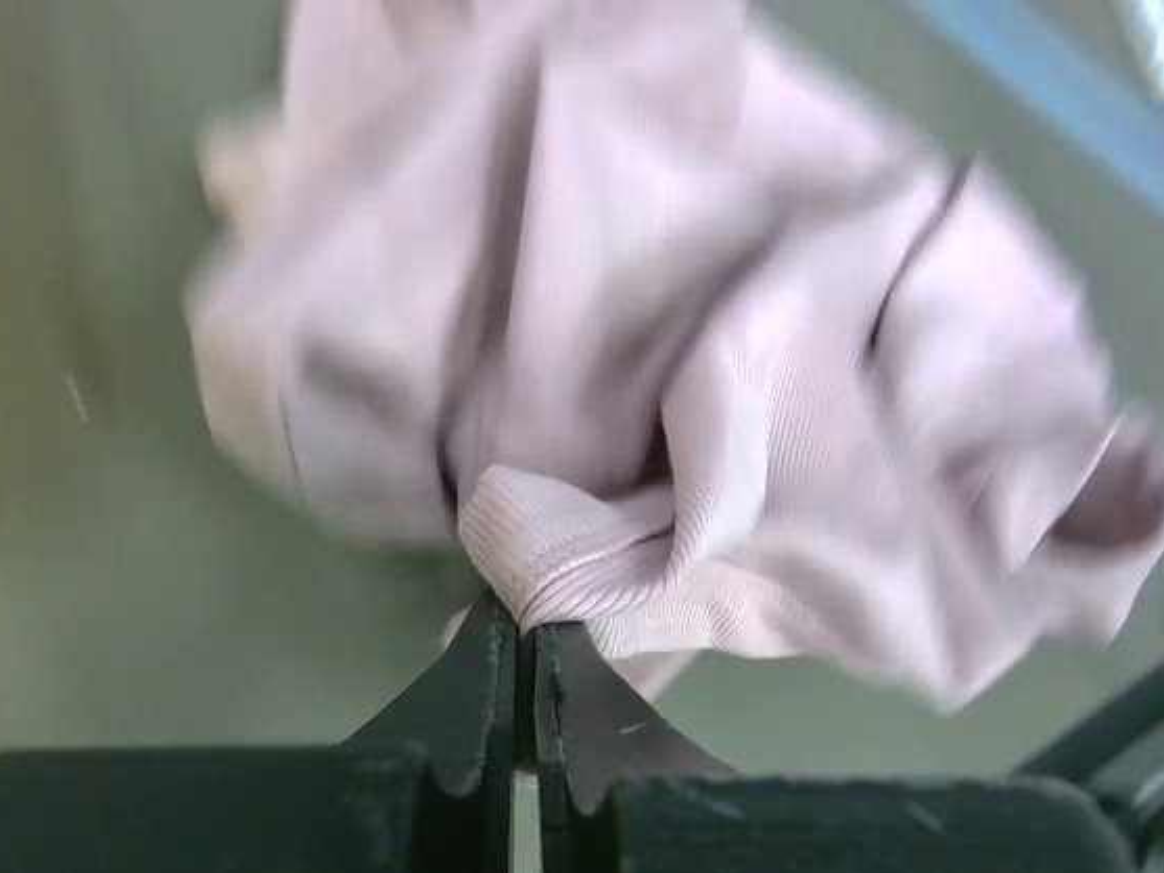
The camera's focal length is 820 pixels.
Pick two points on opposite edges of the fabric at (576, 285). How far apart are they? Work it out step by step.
Physical size: about 30.2 cm
Edge pixels: (255, 114), (1138, 586)
Apparent size = sqrt((1138 - 255)^2 + (586 - 114)^2) = 1001 px
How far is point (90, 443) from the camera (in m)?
0.185
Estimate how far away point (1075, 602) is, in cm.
26.1
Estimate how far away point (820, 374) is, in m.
0.211
